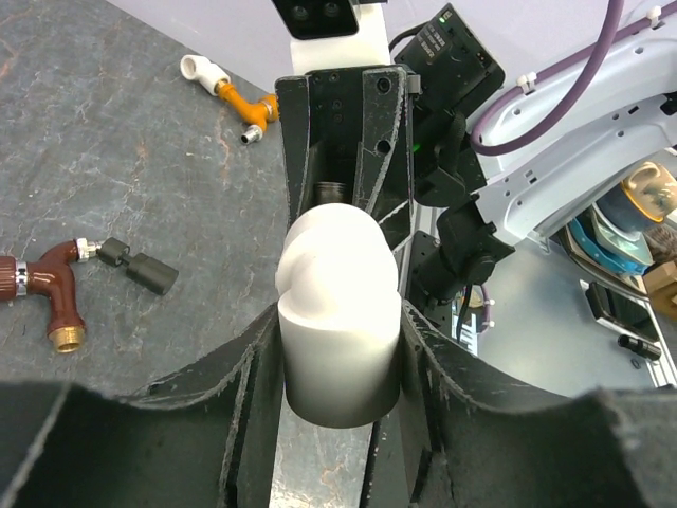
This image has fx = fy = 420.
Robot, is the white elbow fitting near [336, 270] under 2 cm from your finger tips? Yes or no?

no

